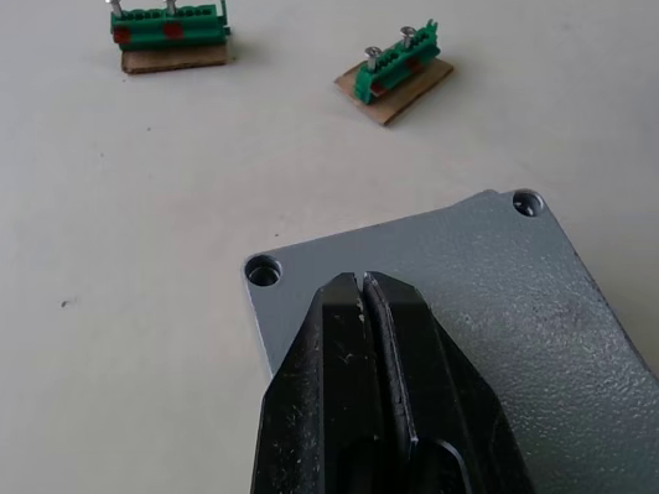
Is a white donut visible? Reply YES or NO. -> NO
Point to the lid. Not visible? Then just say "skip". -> (476,325)
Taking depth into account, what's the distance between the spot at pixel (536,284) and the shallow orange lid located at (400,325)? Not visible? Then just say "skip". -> skip
